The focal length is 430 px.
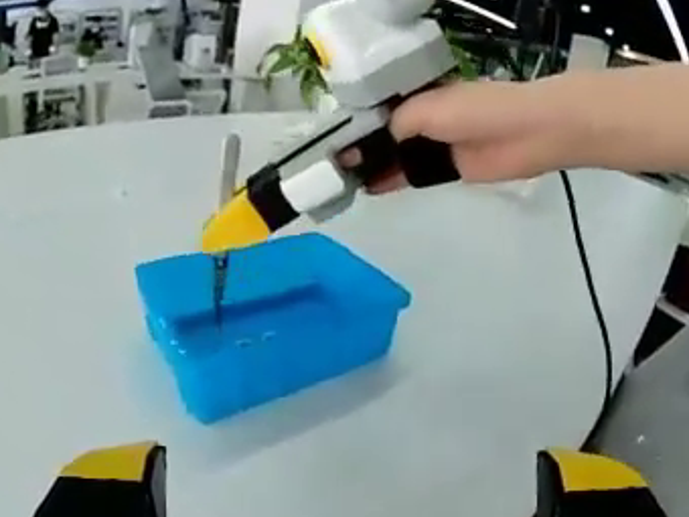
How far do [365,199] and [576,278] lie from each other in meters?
0.323

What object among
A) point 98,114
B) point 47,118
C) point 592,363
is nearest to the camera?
point 592,363

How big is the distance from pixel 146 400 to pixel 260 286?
0.141 meters

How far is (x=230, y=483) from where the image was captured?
0.668ft

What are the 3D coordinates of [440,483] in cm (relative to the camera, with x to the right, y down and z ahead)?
(5.5, 13.2, 22.0)

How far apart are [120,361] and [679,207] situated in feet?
4.865

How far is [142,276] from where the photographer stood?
0.917 feet

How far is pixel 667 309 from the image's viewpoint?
2.638 feet

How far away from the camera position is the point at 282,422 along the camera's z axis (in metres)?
0.250

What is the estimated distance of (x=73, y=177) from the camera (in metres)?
0.577

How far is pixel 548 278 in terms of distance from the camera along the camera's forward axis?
1.570ft

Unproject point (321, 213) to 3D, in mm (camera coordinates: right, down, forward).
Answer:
(-13, -25, 243)

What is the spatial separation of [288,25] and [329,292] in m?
2.874

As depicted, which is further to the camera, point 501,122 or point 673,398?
point 673,398

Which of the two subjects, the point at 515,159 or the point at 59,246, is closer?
the point at 515,159

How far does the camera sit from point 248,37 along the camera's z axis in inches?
119.80

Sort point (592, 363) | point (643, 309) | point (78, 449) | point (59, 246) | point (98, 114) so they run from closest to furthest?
point (78, 449) → point (592, 363) → point (59, 246) → point (643, 309) → point (98, 114)

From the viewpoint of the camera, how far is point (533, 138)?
204 mm

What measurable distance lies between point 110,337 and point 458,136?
28.1 cm

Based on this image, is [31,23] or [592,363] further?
[31,23]

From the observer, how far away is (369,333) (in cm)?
29.4

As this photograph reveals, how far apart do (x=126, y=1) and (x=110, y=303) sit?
5.328m

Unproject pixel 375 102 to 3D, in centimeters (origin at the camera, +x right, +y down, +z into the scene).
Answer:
(1.6, -8.1, 21.2)
